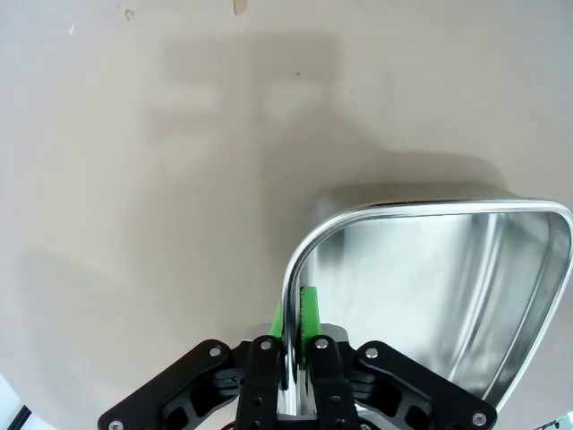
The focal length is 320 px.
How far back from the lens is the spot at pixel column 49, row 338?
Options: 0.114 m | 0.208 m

0.208 m

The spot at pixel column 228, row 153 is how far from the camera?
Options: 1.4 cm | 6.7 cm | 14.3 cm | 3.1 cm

14.3 cm

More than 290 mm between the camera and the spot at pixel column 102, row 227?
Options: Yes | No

No

